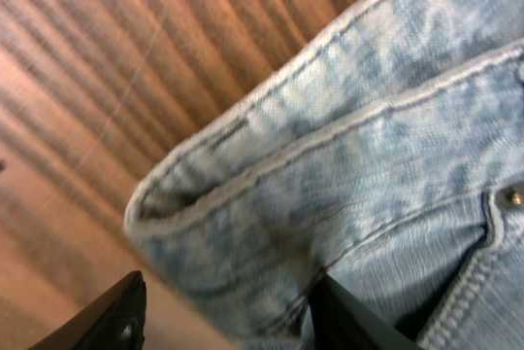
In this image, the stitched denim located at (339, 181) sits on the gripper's right.
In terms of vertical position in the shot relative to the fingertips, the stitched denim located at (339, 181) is further up.
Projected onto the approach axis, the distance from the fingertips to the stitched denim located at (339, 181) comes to 0.8 cm.
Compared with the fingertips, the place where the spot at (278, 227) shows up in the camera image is higher.
